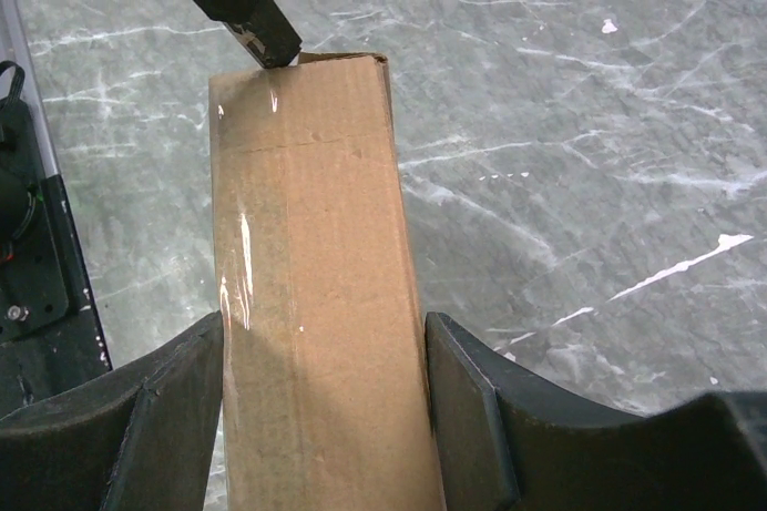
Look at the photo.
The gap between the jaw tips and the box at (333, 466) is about 0.041 metres.
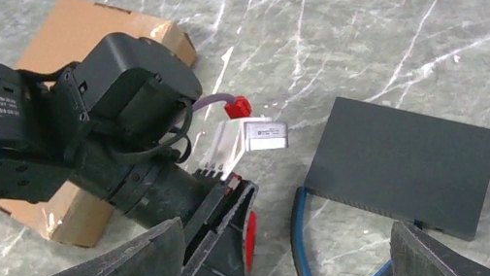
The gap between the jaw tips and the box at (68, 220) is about 0.358 metres.
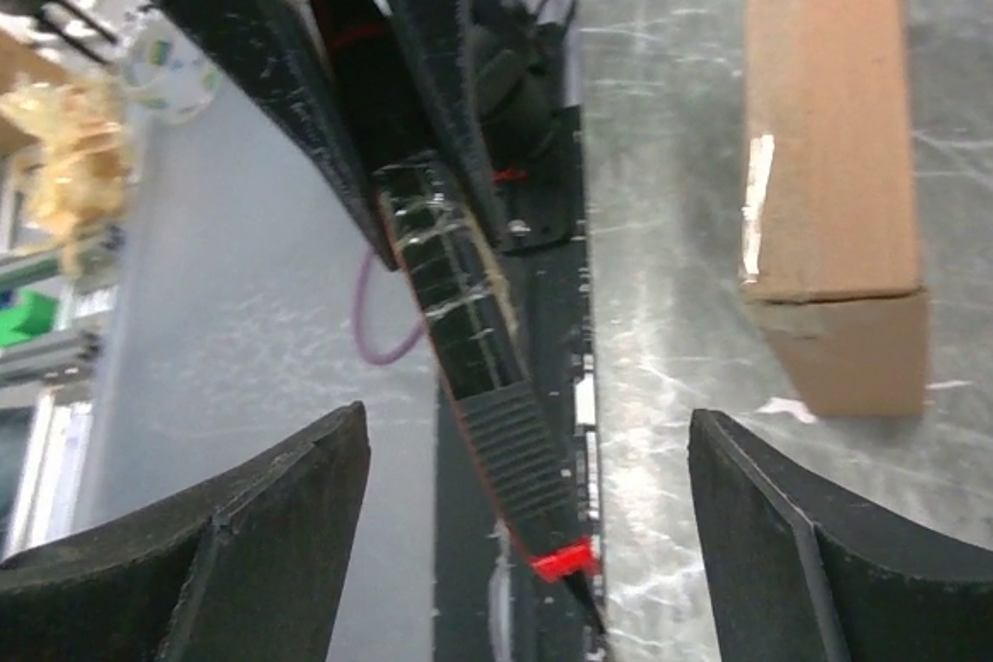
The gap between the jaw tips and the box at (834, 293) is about 0.155 metres.
